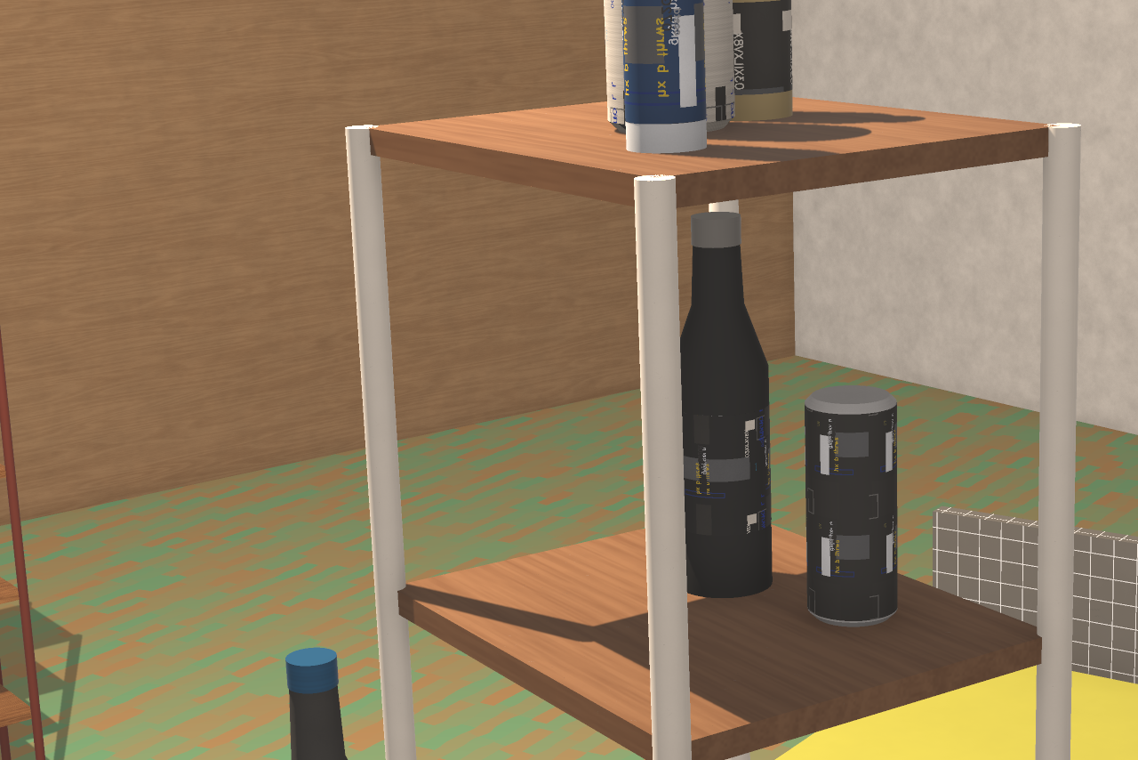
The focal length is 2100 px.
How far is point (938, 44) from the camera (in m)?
5.432
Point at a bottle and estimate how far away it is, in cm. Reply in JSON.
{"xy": [724, 423], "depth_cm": 125.7}
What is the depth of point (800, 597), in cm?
127.9
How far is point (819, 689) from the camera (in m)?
1.135
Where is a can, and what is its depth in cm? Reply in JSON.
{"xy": [851, 505], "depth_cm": 120.4}
